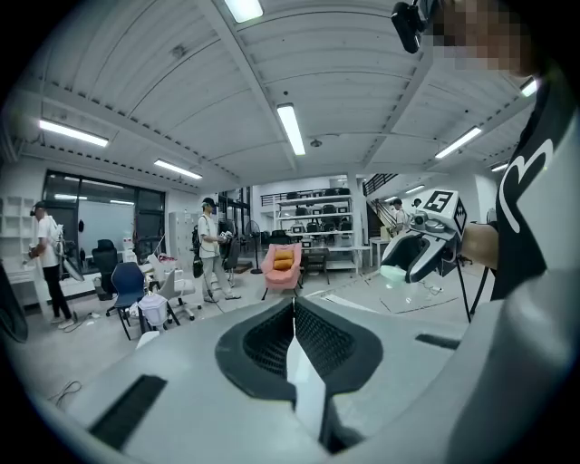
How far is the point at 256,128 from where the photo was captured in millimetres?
2045

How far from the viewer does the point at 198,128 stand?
1754 millimetres

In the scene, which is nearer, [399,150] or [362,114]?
[362,114]

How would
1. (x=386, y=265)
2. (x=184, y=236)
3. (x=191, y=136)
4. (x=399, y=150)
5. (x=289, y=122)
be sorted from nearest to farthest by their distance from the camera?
(x=386, y=265), (x=289, y=122), (x=191, y=136), (x=399, y=150), (x=184, y=236)

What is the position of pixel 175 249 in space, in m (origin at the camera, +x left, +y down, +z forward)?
(3.474, 0.574, 3.359)

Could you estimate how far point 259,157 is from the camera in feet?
10.06

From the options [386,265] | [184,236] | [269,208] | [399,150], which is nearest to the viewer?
[386,265]

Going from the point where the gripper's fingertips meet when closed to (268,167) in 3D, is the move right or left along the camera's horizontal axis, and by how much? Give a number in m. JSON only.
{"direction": "left", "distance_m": 0.657}

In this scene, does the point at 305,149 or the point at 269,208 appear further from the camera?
the point at 269,208

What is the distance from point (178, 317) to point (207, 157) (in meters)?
3.25

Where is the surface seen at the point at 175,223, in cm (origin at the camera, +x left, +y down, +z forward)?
(345.2, -21.3, 335.6)

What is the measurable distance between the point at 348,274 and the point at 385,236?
1.31 meters

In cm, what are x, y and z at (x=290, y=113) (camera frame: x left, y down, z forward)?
(1.4, -145.6, 140.1)

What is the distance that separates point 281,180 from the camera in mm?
4053

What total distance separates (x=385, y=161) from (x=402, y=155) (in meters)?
0.54

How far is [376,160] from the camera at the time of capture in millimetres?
3274

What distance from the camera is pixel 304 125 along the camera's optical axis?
6.757ft

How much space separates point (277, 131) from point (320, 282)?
117.88 inches

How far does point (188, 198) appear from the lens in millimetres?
4242

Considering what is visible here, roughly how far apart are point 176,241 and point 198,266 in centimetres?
246.0

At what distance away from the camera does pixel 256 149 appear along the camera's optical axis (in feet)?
9.02

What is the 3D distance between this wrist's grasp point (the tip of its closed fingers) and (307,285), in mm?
2771

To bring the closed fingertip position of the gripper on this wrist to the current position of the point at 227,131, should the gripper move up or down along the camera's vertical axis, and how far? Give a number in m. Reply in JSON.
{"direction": "up", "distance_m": 1.829}

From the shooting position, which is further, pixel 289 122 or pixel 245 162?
pixel 245 162

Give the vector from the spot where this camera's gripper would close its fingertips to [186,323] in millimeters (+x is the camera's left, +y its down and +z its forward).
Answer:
(1364, 1141, 1193)

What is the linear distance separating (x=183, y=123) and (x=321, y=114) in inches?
89.02

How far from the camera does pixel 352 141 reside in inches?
98.56
